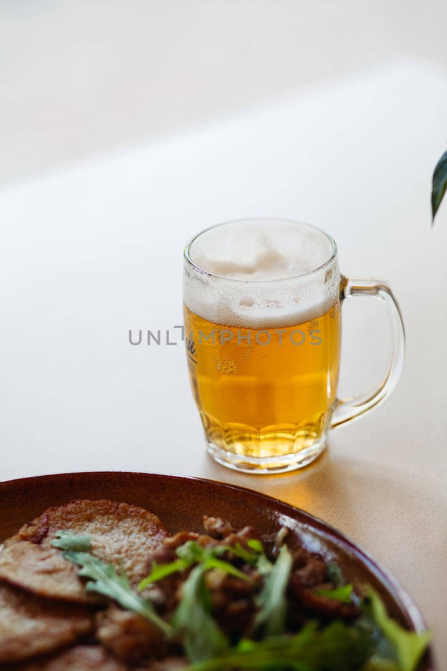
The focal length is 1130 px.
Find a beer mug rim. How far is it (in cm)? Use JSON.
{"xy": [254, 221], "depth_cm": 62.2}
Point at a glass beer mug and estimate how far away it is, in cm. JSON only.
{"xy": [272, 342], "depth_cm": 56.1}
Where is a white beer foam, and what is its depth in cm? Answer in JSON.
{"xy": [261, 274], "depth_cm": 60.0}
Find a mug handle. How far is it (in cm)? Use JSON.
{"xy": [397, 349], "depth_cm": 60.3}
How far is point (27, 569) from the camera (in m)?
0.49
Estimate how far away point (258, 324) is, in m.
0.56
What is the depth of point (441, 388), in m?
0.67
